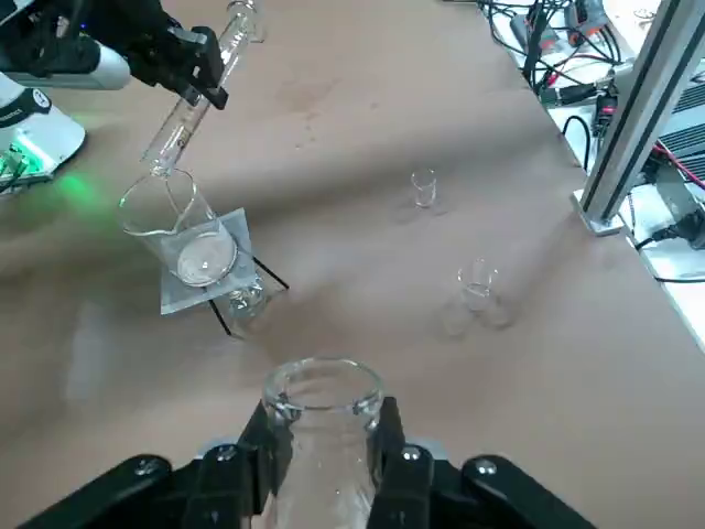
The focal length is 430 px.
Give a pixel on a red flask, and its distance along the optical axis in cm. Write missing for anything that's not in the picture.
missing

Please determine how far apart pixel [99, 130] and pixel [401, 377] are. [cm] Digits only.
90.0

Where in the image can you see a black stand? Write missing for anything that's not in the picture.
[271, 273]

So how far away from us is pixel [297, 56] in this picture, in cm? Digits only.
97.6

